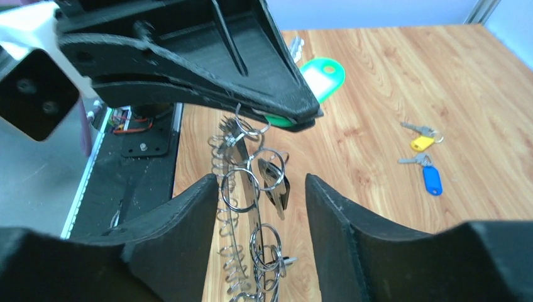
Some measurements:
**Question:** If a person described the blue-tagged key at (422, 158) as being to the left of the green plastic tag at (322, 70) here, did they make an error?
**Answer:** Yes.

**Question:** To make 'the green plastic tag at (322, 70) is ___ the camera than the blue-tagged key at (422, 158)' false, which would you put in the blank, closer to or farther from?
**Answer:** Farther from.

**Question:** Making a two-panel strip of the blue-tagged key at (422, 158) and the green plastic tag at (322, 70) arranged as they are in the photo, which panel goes on the right, the blue-tagged key at (422, 158) or the green plastic tag at (322, 70)?
**Answer:** The blue-tagged key.

